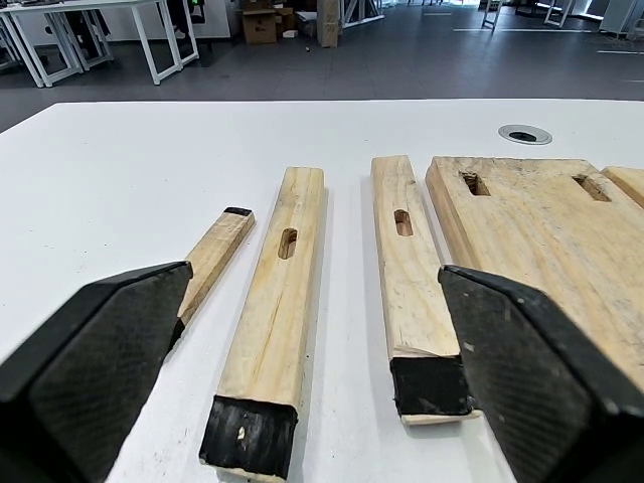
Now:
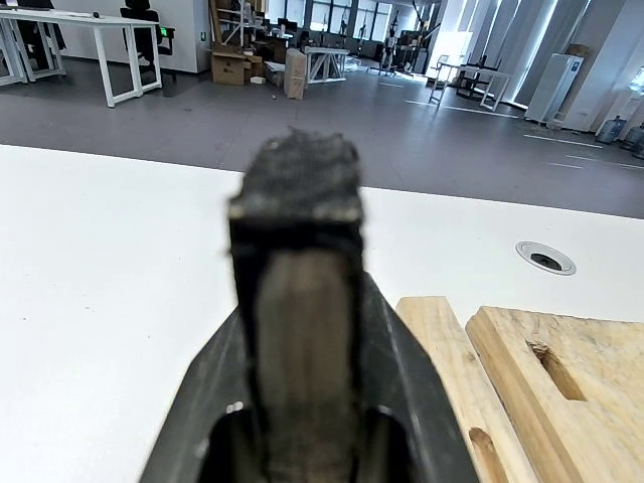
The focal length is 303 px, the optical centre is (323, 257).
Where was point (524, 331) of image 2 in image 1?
[461, 166]
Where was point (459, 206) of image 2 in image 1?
[455, 105]
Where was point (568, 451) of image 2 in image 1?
[458, 214]
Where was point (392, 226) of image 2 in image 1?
[386, 124]
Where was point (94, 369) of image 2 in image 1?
[175, 205]
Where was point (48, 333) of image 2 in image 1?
[147, 192]
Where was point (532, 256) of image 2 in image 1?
[511, 134]
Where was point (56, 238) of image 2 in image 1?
[141, 150]
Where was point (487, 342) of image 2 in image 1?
[433, 178]
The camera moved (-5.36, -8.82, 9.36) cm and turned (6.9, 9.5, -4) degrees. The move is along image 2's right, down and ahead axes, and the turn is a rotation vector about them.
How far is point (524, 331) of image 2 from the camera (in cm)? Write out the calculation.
In image 1: (461, 166)
Lens distortion: small
Corrected for the turn = (461, 166) rotated by (-6.9, -9.5, 4) degrees = (406, 216)
Disparity in x = 406 - 524 = -118 px
Pixels from centre = 406 - 323 = 83 px
Depth = (focal length * move right - pixels from centre * move ahead) / disparity = (303 * (-5.36) - 83 * 9.36) / (-118) = (-1624.08 - 776.88) / (-118) = -2400.96 / (-118) = 20.3 cm
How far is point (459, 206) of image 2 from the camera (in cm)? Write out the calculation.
In image 1: (455, 105)
Lens distortion: small
Corrected for the turn = (455, 105) rotated by (-6.9, -9.5, 4) degrees = (402, 162)
Disparity in x = 402 - 459 = -57 px
Pixels from centre = 402 - 323 = 79 px
Depth = (focal length * move right - pixels from centre * move ahead) / disparity = (303 * (-5.36) - 79 * 9.36) / (-57) = (-1624.08 - 739.44) / (-57) = -2363.52 / (-57) = 41.5 cm
